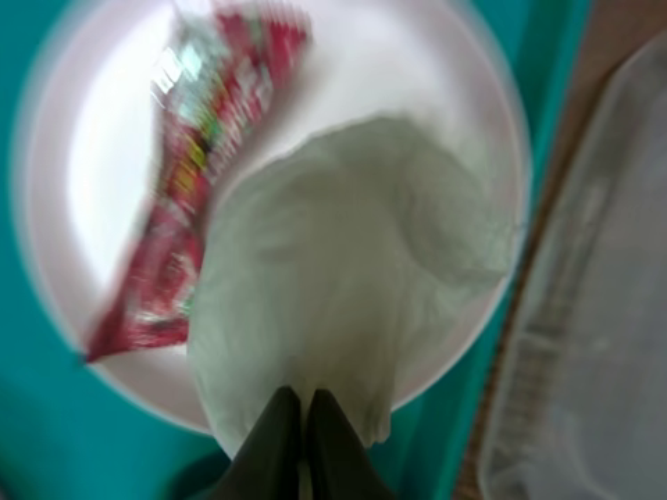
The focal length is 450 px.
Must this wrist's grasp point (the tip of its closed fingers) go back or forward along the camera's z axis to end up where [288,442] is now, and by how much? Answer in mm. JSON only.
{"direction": "back", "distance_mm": 24}

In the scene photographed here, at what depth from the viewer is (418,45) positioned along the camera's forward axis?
159 millimetres

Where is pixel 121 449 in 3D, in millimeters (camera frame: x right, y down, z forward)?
(-96, 91, 198)

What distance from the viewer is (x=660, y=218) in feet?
0.57

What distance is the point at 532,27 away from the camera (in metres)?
0.17

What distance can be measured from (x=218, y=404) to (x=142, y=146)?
0.393ft

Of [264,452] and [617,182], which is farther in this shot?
[617,182]

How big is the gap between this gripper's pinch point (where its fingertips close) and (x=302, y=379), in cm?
0.7

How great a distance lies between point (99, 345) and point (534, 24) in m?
0.20

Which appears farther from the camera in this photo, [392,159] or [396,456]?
[396,456]

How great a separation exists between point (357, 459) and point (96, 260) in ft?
0.52

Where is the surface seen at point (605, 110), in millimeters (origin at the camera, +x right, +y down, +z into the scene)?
(101, -52, 174)

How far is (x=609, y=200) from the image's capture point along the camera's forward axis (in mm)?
175

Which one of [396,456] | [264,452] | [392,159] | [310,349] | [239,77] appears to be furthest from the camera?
[396,456]

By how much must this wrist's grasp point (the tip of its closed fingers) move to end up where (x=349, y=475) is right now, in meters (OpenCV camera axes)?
(0.009, -0.004, -0.035)

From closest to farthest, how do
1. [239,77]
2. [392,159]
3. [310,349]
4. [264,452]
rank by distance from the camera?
1. [264,452]
2. [310,349]
3. [239,77]
4. [392,159]

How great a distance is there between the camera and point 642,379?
0.18 m

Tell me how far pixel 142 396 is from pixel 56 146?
0.10m

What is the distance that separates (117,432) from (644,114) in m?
0.25

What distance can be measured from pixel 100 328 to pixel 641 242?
0.682ft

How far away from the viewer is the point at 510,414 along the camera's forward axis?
0.590 ft

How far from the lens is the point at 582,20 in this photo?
0.17 m

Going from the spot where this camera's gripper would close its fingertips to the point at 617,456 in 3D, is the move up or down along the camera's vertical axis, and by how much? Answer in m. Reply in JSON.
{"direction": "down", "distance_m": 0.044}

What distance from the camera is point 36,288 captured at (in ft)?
0.64

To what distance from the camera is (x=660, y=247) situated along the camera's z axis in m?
0.17

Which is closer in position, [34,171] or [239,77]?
[239,77]

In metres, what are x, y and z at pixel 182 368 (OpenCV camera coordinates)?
(-0.062, 0.049, 0.182)
